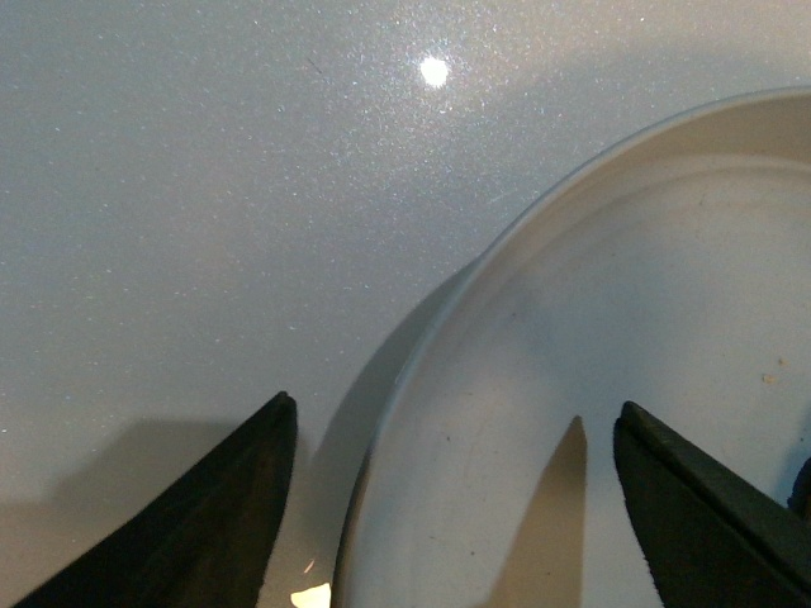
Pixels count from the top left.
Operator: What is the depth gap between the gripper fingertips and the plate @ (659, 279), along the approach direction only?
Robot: about 2.4 cm
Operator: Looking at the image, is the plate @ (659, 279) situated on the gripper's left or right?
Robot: right
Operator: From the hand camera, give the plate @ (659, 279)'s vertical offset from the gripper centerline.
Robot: 1.9 cm up
